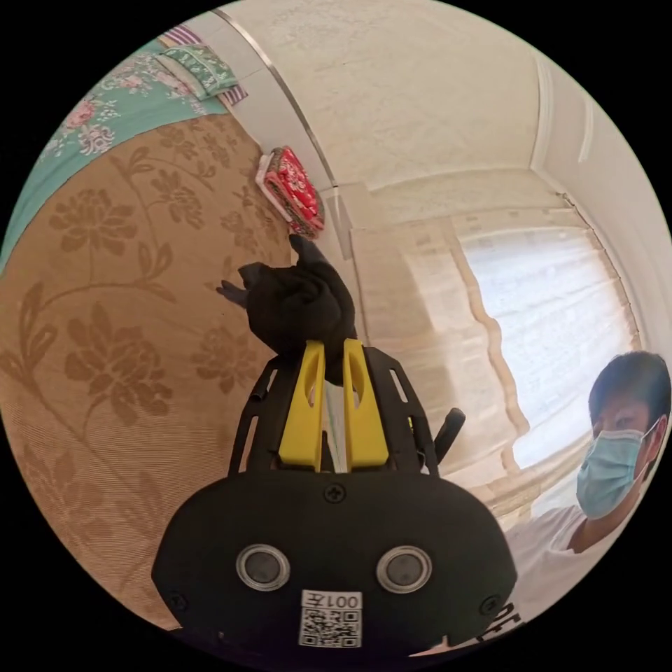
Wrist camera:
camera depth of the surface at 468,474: 25.4 inches
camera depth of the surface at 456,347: 32.3 inches
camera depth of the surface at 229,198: 20.6 inches
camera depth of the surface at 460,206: 39.9 inches
